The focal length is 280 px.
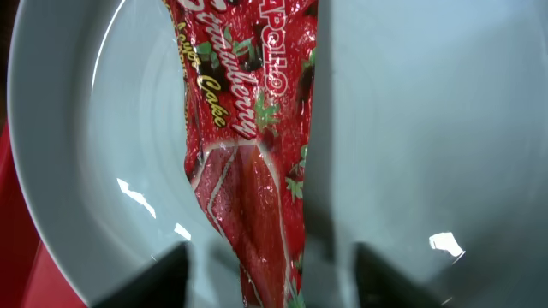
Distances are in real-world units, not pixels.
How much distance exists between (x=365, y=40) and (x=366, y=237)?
0.070 metres

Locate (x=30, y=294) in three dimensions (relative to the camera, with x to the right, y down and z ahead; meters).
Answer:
(-0.110, 0.064, 0.126)

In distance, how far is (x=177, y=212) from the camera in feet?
0.364

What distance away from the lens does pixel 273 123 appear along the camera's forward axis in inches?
3.30

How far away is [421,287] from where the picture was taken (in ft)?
0.327

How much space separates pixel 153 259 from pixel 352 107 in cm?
9.8

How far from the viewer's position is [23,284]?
124mm

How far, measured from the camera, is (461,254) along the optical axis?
3.81 inches

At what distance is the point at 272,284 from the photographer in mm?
83

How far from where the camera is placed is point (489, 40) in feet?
0.290

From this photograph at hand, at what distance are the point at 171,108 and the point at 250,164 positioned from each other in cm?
4.6

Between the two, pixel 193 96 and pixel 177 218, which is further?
pixel 177 218

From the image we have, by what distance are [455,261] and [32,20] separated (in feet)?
0.552

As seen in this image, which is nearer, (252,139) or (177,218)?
(252,139)

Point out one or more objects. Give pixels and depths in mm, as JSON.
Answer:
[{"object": "red snack wrapper", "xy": [248, 146], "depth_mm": 84}, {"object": "white plate", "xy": [411, 128], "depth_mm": 96}]

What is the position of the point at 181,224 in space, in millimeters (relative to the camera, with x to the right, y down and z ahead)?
(-36, 28, 111)

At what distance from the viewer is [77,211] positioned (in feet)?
0.347
